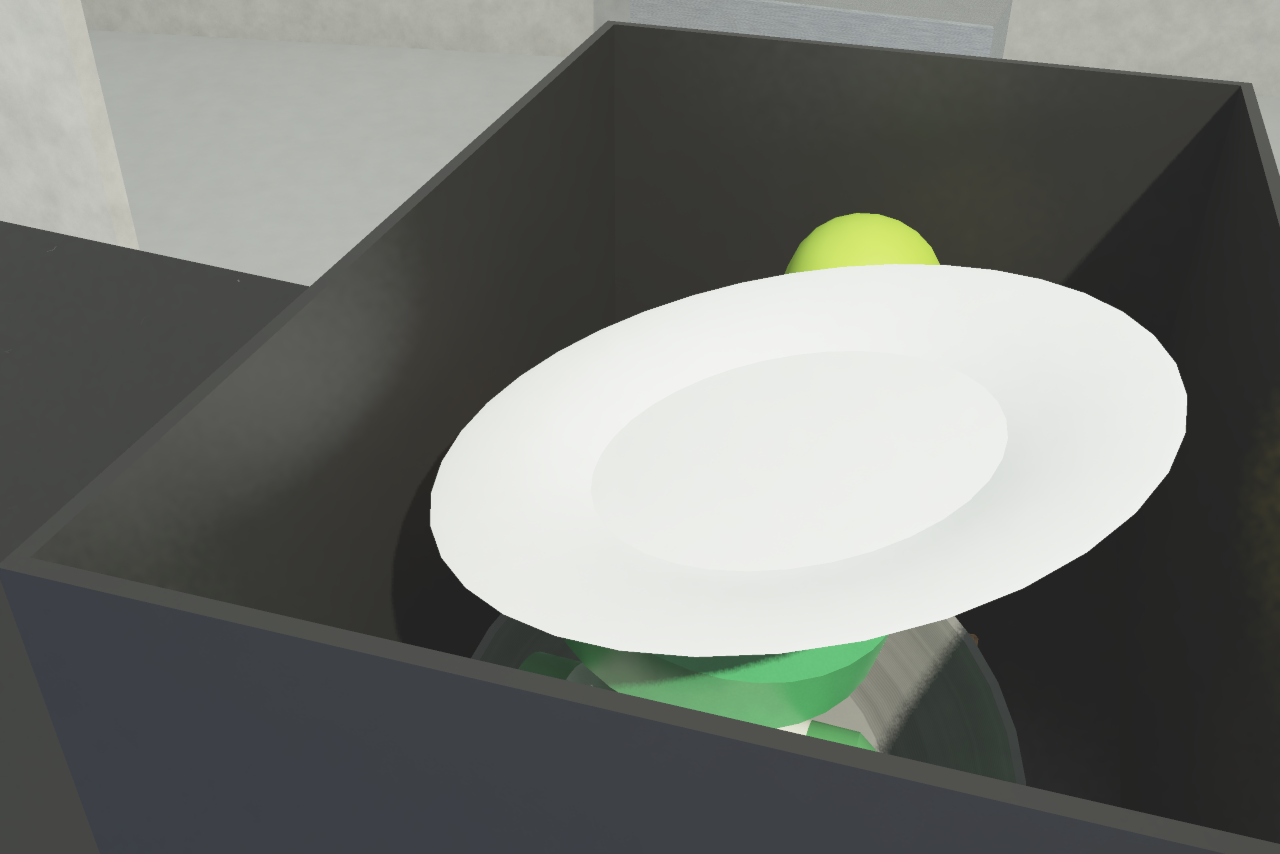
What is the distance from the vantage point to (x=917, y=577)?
28.6 centimetres

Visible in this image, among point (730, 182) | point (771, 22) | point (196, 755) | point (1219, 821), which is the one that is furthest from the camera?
point (771, 22)

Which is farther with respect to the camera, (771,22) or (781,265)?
(771,22)

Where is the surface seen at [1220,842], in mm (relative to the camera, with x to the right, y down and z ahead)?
(89, 63, 192)

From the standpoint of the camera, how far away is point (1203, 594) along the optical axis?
15.41 inches

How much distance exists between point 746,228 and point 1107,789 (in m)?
0.279

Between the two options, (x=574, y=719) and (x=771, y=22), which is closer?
(x=574, y=719)

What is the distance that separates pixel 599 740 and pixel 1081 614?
1.284ft

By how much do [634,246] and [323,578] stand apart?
0.912 feet

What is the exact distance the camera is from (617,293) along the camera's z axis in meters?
0.613

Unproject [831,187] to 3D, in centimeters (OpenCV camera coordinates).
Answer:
(8.4, -10.5, 55.2)

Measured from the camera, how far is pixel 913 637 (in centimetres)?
42.8

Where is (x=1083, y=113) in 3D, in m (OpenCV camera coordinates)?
(0.177, -0.125, 0.504)

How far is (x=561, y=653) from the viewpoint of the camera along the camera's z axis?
0.438 meters

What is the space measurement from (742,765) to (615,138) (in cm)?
40.5

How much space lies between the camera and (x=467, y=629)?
49.2 cm

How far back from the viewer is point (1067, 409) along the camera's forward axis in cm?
33.7

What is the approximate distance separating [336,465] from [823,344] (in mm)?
161

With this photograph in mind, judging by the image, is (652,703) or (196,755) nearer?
(652,703)

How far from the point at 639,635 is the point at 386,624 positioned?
0.156m

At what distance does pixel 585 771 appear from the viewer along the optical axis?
0.736ft

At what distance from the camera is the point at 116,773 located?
27.1 centimetres

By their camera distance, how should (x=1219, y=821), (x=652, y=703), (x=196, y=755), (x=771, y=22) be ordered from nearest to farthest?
(x=652, y=703)
(x=196, y=755)
(x=1219, y=821)
(x=771, y=22)
